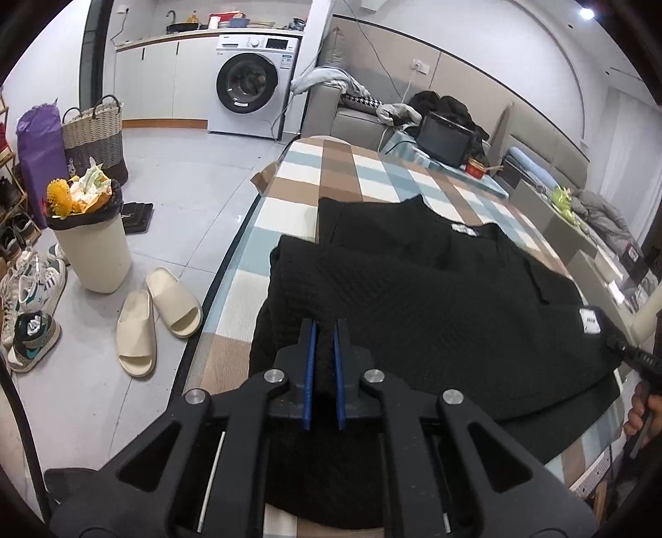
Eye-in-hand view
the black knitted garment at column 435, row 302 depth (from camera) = 21.1 centimeters
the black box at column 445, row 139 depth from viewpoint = 118.8 centimeters
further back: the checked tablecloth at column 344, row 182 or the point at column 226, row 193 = the point at column 226, row 193
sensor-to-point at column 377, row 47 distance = 173.4 centimeters
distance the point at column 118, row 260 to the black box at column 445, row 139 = 161.6 centimeters
